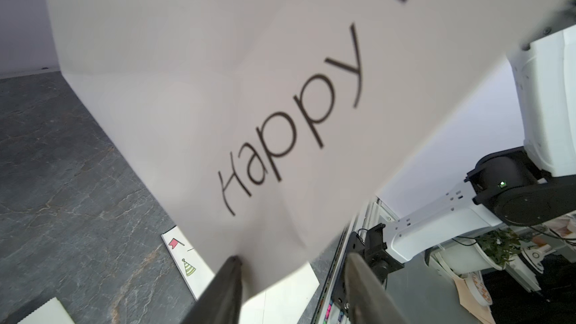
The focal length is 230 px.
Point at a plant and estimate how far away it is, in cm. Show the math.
Location: (498, 242)
Opposite edges: (487, 254), (513, 231)
Size in pixels = √((513 - 487)² + (254 - 231)²) = 35 px
Actual size ≈ 10.4 cm
Distance from the camera = focal length · actual size / size in pixels = 230 · 10.4 / 35 = 68.3 cm
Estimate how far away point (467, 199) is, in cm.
34.3
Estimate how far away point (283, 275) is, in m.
0.091
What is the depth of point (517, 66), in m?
0.254
